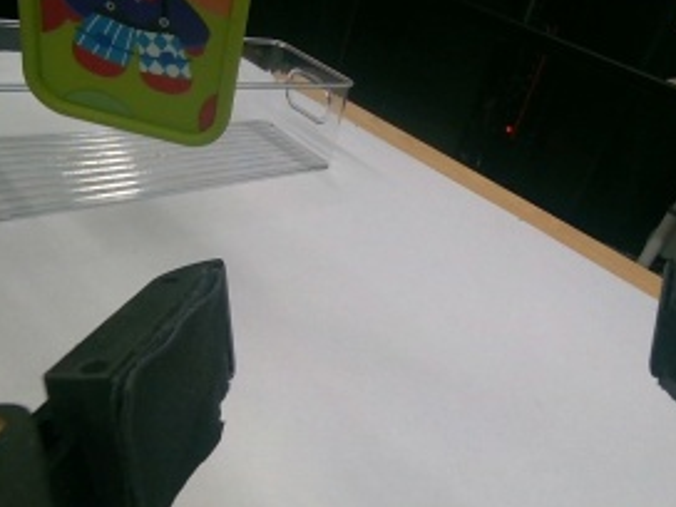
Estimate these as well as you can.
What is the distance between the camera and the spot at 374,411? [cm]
24.7
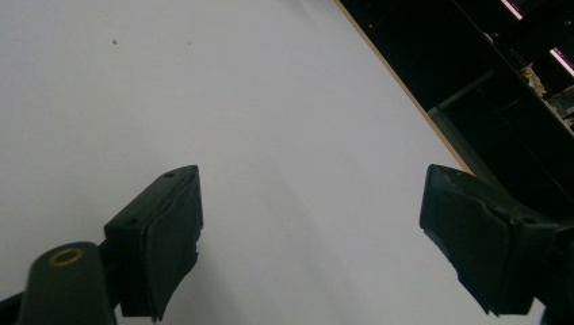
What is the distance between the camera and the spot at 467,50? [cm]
142.9
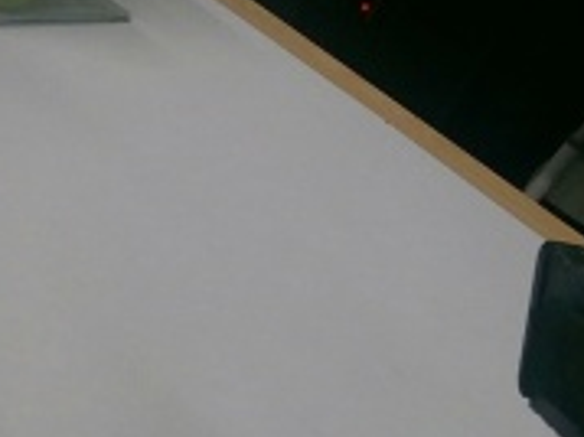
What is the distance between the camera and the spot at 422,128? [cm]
55.0
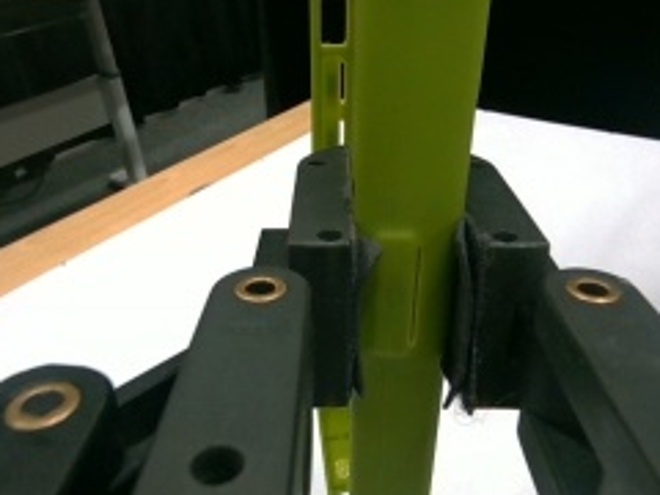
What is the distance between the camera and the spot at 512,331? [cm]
8.6
